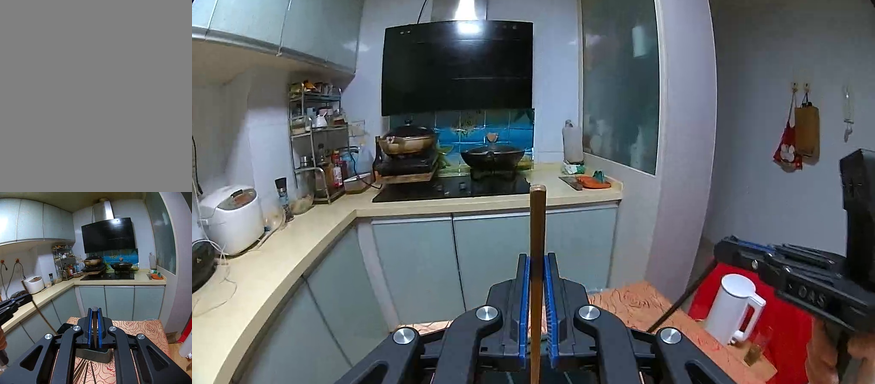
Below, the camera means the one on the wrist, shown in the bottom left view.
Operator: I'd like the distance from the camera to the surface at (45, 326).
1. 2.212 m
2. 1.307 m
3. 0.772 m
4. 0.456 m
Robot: 3.
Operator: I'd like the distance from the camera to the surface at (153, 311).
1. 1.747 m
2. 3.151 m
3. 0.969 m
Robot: 3.
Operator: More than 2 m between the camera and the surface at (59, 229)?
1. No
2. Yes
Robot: 1.
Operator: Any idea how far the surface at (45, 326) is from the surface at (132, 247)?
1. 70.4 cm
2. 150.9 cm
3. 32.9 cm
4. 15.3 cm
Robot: 2.
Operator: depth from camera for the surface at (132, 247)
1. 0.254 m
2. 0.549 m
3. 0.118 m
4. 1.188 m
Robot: 4.
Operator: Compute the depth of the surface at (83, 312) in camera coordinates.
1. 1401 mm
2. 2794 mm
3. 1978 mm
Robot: 1.
